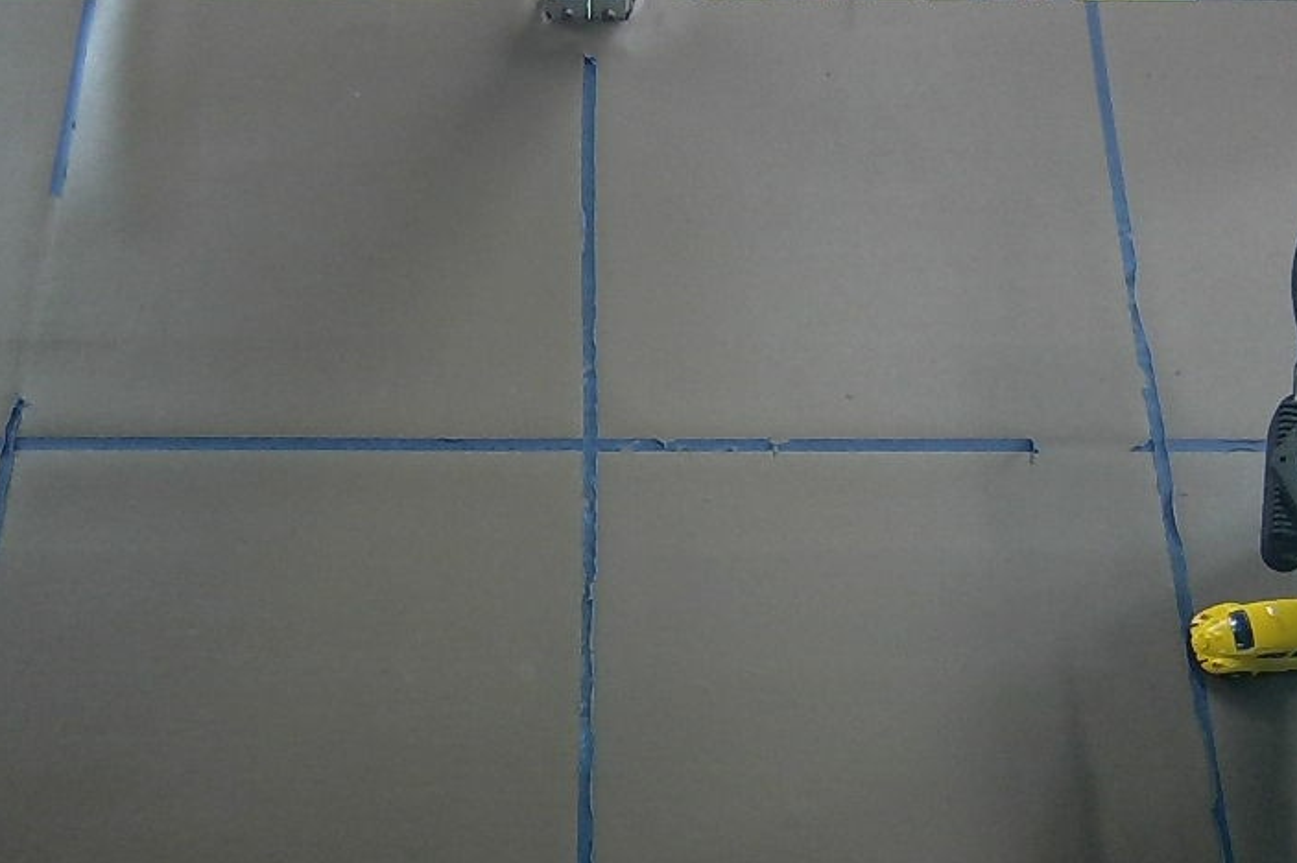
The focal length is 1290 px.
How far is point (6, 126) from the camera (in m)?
0.99
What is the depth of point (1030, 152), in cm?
98.8
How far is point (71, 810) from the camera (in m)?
0.80
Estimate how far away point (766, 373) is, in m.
0.92
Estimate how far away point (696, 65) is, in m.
1.02
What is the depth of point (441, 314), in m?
0.93
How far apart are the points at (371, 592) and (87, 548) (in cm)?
19.4
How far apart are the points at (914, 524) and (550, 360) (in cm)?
28.1
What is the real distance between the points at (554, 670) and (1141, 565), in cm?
39.9
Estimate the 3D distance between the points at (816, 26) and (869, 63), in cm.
5.4
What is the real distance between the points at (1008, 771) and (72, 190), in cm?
79.5
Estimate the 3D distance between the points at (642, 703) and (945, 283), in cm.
39.0
